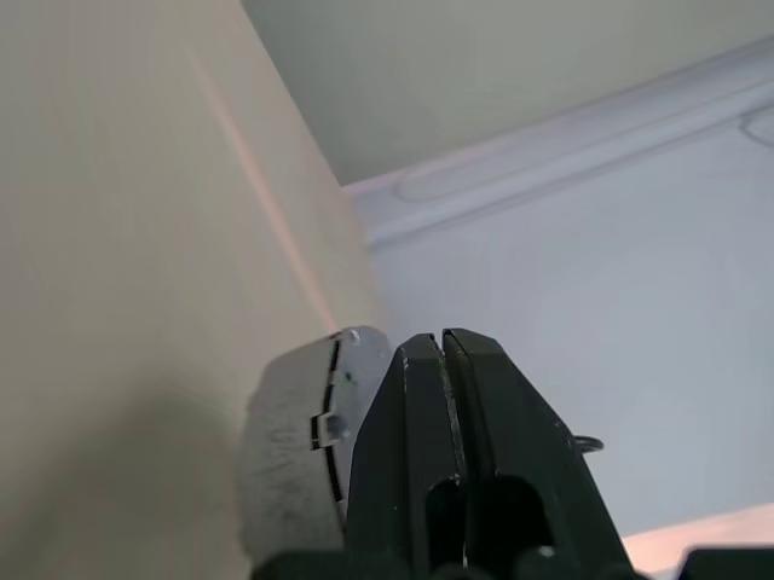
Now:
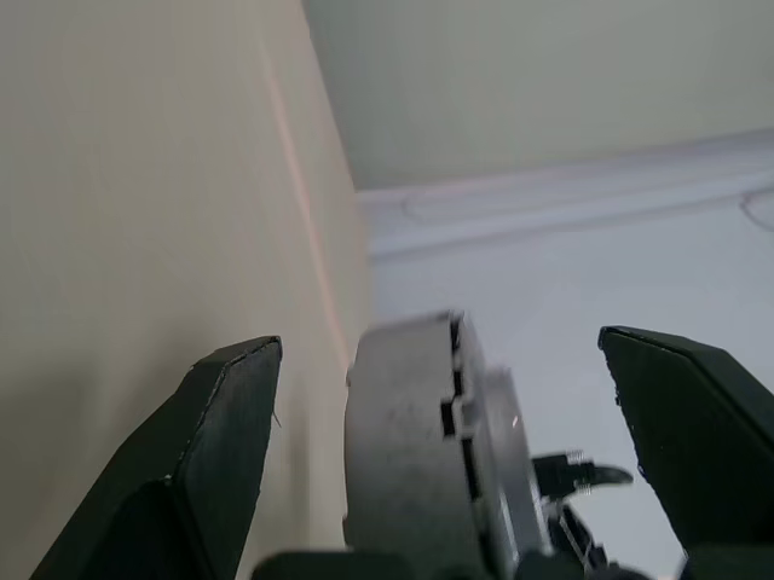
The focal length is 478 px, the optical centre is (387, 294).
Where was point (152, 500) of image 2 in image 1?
on the gripper
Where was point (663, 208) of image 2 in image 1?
[658, 146]
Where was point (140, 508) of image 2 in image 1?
on the gripper
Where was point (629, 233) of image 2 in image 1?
[627, 178]
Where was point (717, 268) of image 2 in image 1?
[724, 198]
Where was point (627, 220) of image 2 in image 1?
[622, 165]
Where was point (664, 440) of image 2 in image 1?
on the gripper
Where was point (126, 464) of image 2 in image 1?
on the gripper
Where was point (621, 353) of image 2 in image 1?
on the gripper
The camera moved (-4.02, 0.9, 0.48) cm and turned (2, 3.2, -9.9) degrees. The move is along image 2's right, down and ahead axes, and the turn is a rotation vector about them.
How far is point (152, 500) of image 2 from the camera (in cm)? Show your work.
In image 1: it moves with the camera, so can't triangulate
Estimated depth ≈ 5.9 cm
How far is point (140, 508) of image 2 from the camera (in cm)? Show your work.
In image 1: it moves with the camera, so can't triangulate
Estimated depth ≈ 5.7 cm
